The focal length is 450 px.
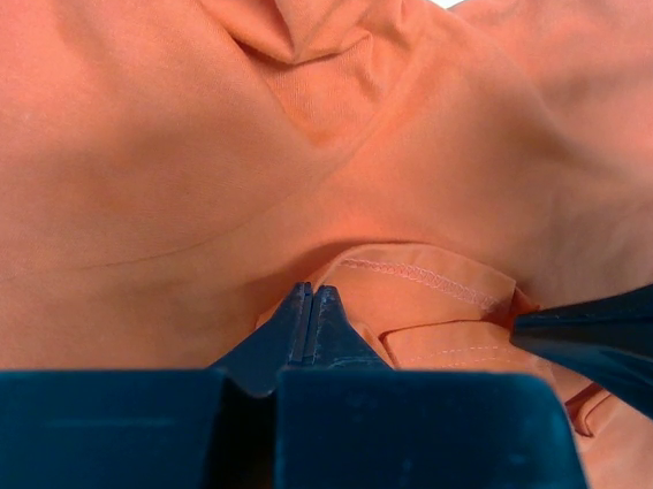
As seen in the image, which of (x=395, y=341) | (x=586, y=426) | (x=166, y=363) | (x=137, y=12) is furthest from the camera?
(x=586, y=426)

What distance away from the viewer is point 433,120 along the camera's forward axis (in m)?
0.170

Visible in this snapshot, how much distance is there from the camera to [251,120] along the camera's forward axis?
0.475 feet

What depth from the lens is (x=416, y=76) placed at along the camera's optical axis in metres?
0.165

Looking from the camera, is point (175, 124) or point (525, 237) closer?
point (175, 124)

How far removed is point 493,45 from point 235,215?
0.115 meters

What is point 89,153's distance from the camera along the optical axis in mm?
138

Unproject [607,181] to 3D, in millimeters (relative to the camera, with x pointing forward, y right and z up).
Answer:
(207, 131, 30)

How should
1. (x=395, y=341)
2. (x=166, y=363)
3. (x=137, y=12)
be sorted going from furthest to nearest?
(x=395, y=341) > (x=166, y=363) > (x=137, y=12)

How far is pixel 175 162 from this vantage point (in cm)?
14.5

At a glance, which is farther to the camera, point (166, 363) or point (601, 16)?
point (601, 16)

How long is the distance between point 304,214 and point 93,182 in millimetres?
69

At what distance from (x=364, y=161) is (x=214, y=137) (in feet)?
0.179

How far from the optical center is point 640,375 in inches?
5.87

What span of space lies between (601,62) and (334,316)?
171 millimetres

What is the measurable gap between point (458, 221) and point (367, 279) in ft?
0.150

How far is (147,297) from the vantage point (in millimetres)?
153

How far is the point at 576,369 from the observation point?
0.175 meters

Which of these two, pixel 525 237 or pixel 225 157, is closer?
pixel 225 157

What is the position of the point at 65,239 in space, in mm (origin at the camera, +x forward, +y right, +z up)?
(139, -81, 1)

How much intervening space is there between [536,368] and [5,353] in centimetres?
20.8

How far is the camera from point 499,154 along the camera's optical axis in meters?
0.185

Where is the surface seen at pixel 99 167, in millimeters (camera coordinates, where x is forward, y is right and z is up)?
(140, -70, 24)
